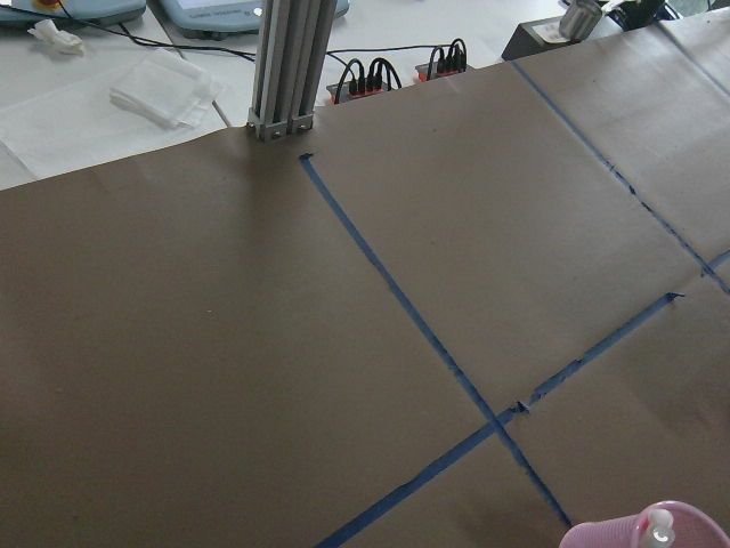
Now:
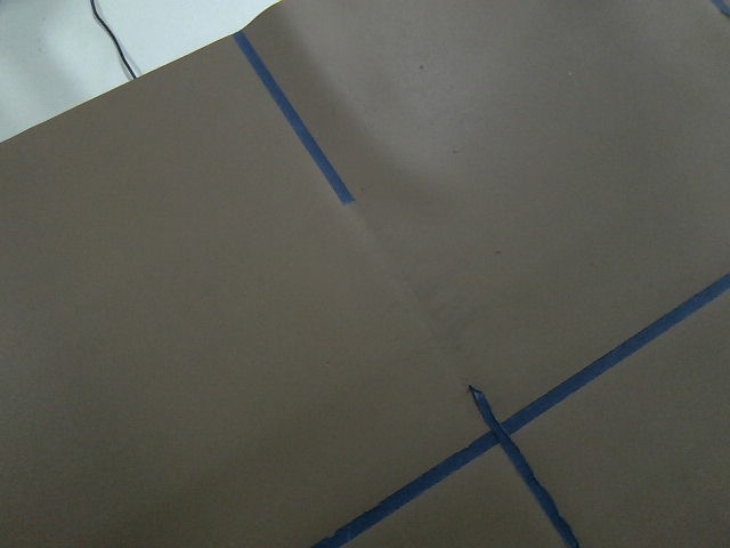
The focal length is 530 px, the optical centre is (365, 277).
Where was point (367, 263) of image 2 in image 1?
out of view
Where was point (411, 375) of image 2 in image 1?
out of view
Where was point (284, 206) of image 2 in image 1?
out of view
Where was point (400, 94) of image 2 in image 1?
[12, 321]
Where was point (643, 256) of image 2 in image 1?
[239, 521]
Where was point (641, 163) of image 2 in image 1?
[260, 412]
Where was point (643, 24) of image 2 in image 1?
[294, 267]
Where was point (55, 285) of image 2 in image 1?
out of view
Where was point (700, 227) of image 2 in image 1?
[307, 486]
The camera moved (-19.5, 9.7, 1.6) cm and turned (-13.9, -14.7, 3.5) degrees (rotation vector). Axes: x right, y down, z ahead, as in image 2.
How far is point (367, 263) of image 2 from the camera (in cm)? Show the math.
In image 1: out of view, so can't triangulate
Estimated depth ≈ 41.0 cm
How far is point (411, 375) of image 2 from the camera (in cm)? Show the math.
In image 1: out of view, so can't triangulate
Estimated depth ≈ 38.5 cm
